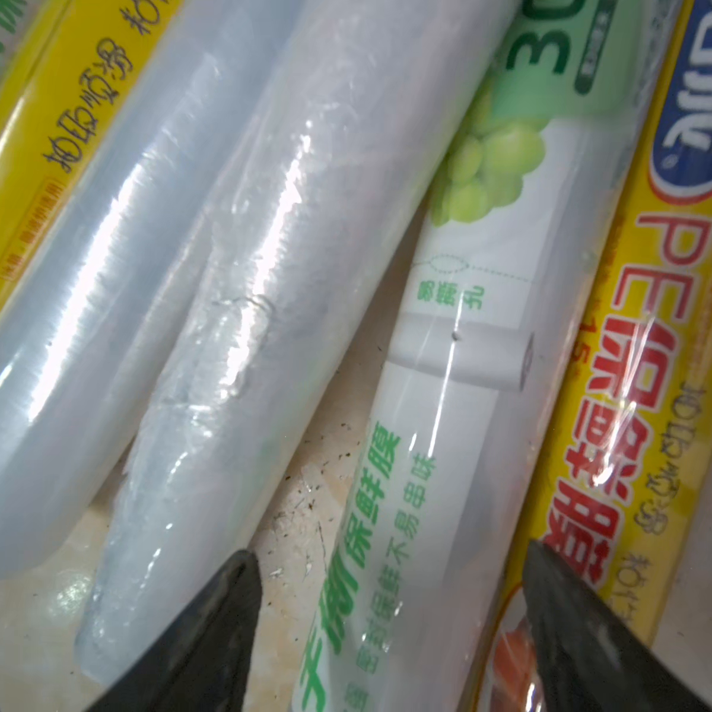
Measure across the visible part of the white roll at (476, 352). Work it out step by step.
True size ≈ 4.6 cm
Opposite edges: (394, 326), (561, 379)
Size in the image = √((561 − 394)² + (379 − 326)²) = 175 px
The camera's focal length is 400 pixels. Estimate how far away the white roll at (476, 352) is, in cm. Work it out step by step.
Depth = focal length × true size / size in the image = 400 × 4.6 / 175 = 10.5 cm
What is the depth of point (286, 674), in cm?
15.8
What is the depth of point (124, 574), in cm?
11.2
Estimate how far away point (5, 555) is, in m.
0.126
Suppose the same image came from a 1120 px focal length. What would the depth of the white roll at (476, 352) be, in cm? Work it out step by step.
Depth = focal length × true size / size in the image = 1120 × 4.6 / 175 = 29.4 cm
